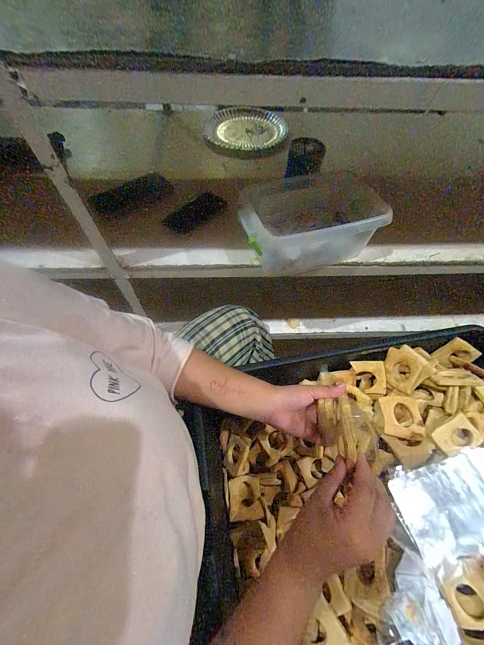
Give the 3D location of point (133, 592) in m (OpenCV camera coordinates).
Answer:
(-0.066, 0.163, 0.153)

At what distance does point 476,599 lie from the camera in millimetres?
317

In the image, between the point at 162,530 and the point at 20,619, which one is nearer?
the point at 20,619

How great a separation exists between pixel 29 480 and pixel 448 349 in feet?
1.969

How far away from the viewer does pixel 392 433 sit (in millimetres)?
396

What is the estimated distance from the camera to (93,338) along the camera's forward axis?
227 millimetres

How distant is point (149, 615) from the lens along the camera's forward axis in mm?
153

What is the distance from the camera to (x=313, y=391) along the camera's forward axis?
0.350 metres

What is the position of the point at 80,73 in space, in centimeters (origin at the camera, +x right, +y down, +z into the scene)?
(-14.3, -22.1, 22.5)

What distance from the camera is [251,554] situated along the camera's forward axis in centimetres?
35.8

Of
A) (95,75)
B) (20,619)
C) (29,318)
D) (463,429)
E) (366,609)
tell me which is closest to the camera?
(20,619)

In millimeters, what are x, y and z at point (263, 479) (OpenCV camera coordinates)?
(38, 270, 436)

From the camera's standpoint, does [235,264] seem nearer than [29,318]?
No

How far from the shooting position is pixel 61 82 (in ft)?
0.753

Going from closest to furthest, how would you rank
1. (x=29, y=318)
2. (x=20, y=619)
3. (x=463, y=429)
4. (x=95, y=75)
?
(x=20, y=619)
(x=29, y=318)
(x=95, y=75)
(x=463, y=429)

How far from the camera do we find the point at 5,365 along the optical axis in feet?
0.514

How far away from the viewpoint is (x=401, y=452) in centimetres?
38.7

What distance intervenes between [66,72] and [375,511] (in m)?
0.481

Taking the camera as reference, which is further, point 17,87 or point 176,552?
point 17,87

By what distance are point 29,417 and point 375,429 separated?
45.2 cm

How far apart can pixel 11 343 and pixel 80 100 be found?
0.237 m

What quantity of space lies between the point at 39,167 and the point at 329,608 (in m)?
0.648

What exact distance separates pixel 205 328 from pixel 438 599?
1.555ft
